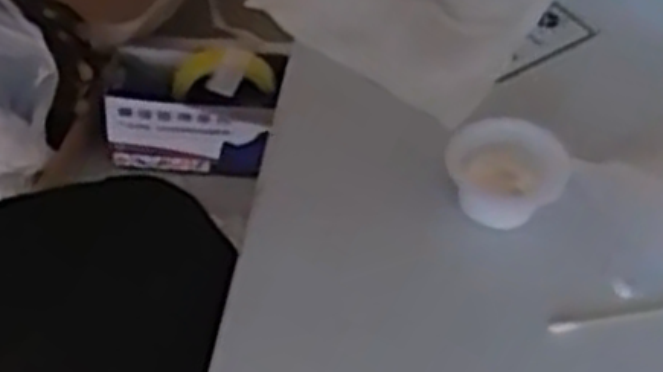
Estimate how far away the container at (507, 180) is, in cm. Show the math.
Edges: (444, 164), (571, 164)
Actual size ≈ 6.0 cm
Size in the image = 571 - 444 = 127 px
Focal length ≈ 1130 px
Distance = focal length * actual size / size in the image = 1130 * 6.0 / 127 = 53.4 cm
